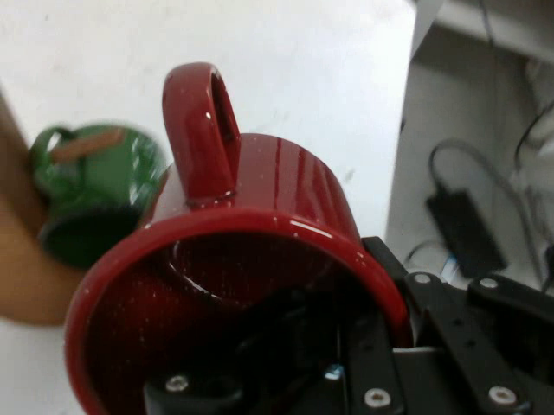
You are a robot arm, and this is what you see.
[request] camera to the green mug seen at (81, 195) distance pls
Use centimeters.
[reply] about 31.7 centimeters
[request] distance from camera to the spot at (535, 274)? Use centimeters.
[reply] about 116.8 centimeters
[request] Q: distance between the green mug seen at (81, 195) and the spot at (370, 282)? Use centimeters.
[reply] about 23.3 centimeters
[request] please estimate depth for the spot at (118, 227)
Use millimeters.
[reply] about 344 millimeters
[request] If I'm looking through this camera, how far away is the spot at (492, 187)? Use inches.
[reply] about 49.2 inches
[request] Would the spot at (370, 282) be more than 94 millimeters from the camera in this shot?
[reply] yes
